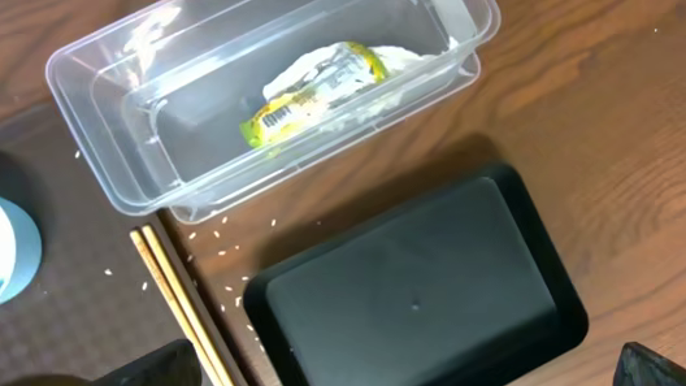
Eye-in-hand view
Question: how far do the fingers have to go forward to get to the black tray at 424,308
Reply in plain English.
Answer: The forward offset of the black tray at 424,308 from the gripper's fingertips along the approach axis is 263 mm.

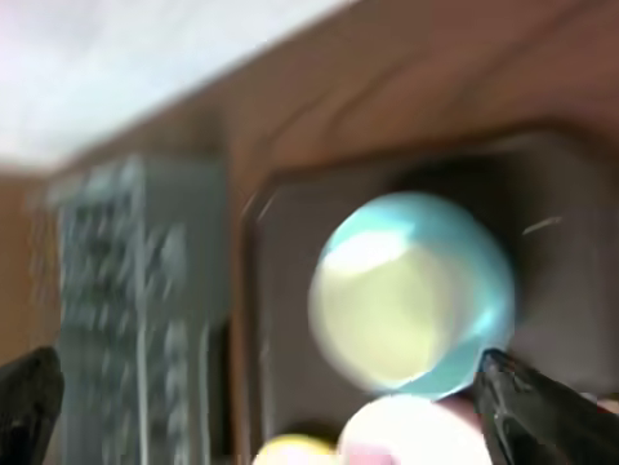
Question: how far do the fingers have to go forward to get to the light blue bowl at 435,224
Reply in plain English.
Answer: The forward offset of the light blue bowl at 435,224 from the gripper's fingertips along the approach axis is 142 mm.

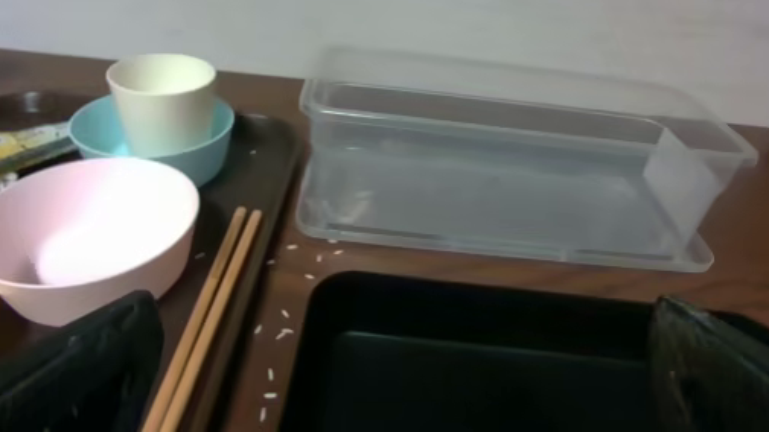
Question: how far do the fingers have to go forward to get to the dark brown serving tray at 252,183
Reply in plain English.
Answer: The forward offset of the dark brown serving tray at 252,183 from the gripper's fingertips along the approach axis is 287 mm.

